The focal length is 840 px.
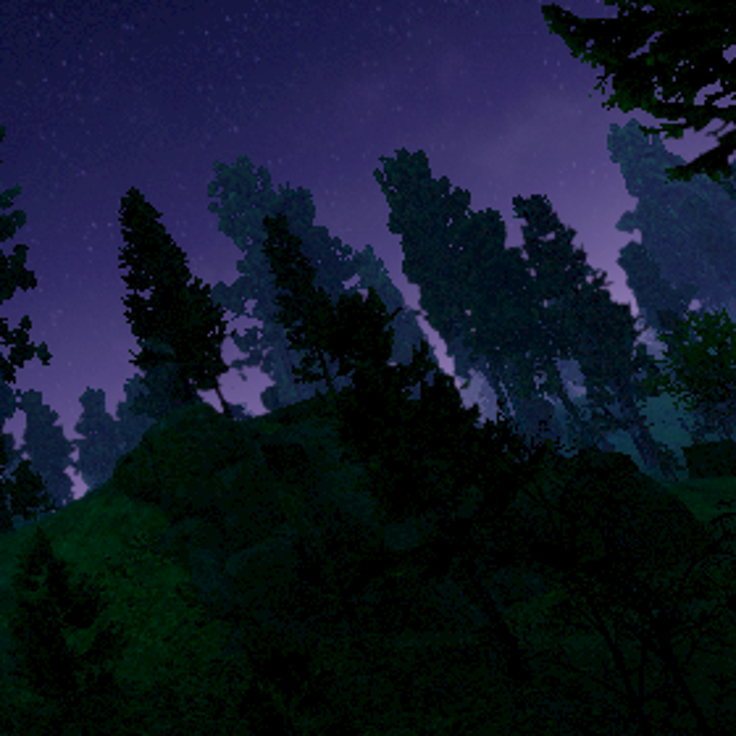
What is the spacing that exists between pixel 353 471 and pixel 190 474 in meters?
7.50

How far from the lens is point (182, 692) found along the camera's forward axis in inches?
1090

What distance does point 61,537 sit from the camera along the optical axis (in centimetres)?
3932

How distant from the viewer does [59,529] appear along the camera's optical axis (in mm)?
40095

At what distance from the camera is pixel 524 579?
36731mm

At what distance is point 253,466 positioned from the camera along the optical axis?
38.9 metres

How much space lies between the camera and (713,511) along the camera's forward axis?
5077 centimetres

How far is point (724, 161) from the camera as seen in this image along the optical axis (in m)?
13.6

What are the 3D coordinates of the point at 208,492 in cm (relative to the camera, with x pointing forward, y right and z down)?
(3795, -734, 536)

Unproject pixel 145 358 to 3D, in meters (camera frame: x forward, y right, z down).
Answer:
(49.64, -13.59, -0.60)

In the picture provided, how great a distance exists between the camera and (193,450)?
38594mm

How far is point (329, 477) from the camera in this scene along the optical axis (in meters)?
40.1

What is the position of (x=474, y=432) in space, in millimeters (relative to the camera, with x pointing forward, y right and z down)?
(26768, 2779, 1670)
